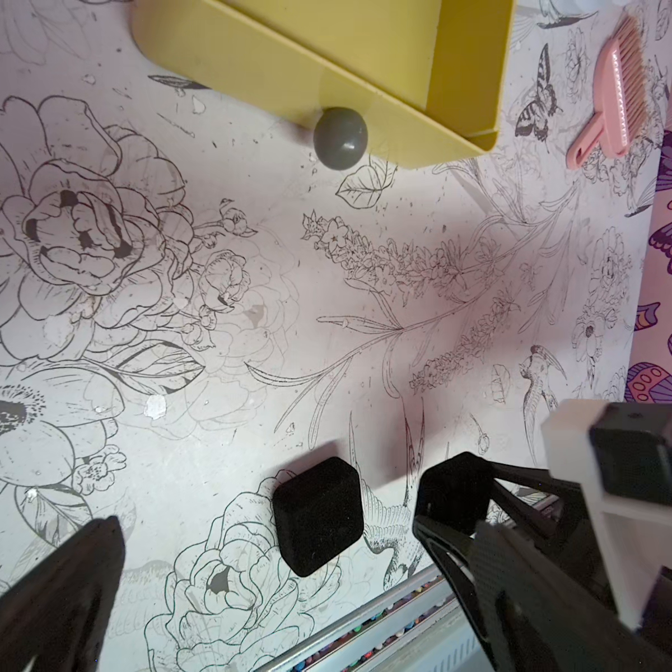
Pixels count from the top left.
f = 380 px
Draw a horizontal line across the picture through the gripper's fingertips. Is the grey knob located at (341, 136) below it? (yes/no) no
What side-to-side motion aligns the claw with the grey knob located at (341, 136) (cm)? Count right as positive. +2.1
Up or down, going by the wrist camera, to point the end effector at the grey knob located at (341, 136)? up
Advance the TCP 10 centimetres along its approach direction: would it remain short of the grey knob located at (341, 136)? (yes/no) yes
